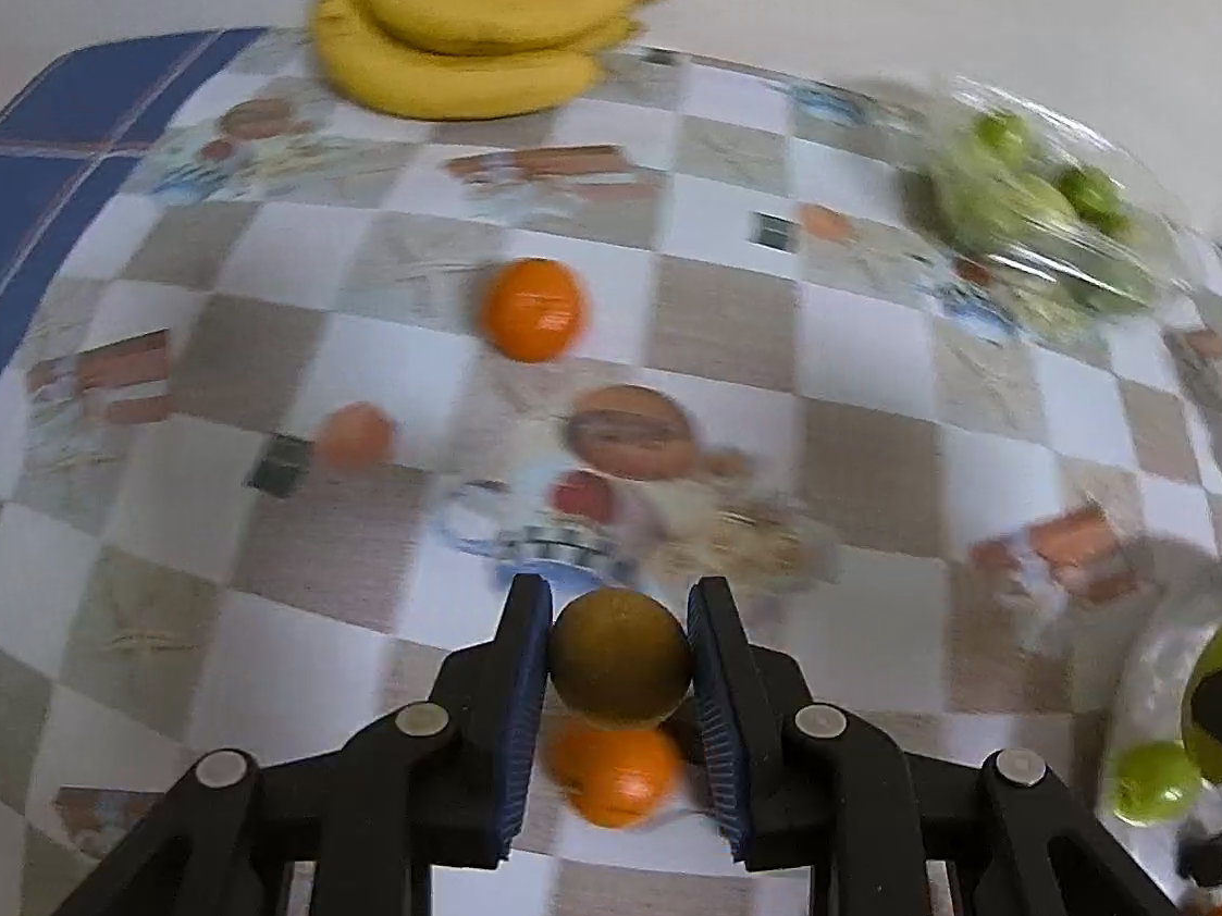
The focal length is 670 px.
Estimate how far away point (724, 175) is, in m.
0.333
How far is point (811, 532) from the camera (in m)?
0.240
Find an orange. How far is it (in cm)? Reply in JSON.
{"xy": [535, 312], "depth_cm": 24.0}
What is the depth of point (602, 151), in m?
0.334
